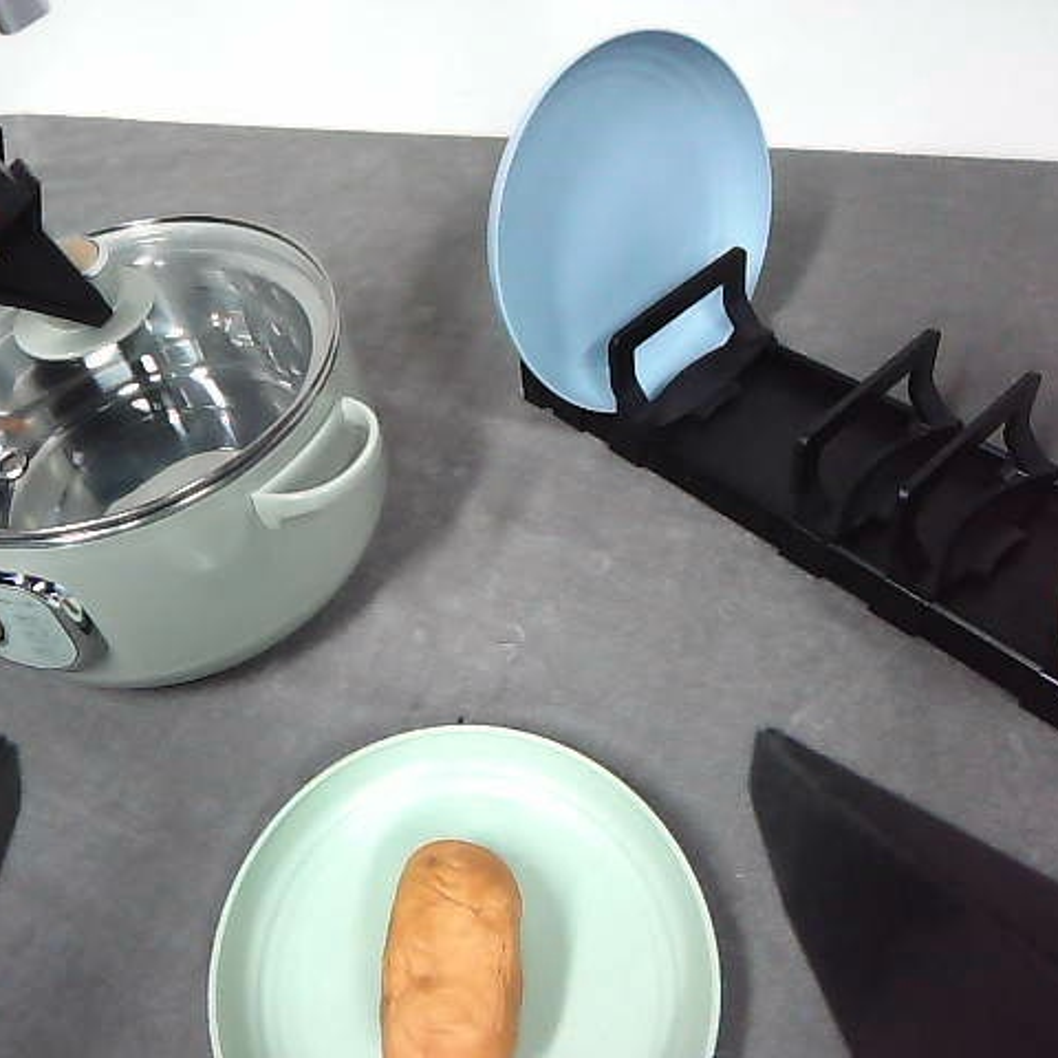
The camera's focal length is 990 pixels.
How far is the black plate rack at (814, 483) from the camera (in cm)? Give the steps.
Actual span: about 12.8 cm
Edge pixels: (791, 558), (932, 331)
Span in the image = sqrt((932 - 791)^2 + (558 - 331)^2) = 267 px
Depth = focal length * actual span / span in the image = 990 * 12.8 / 267 = 47.5 cm
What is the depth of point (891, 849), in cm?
9.4
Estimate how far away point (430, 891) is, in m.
0.38
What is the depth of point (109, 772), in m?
0.50
